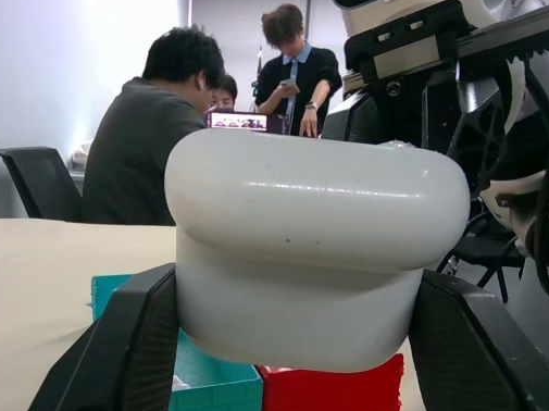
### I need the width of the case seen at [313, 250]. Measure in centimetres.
5.0

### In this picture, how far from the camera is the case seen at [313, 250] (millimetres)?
75

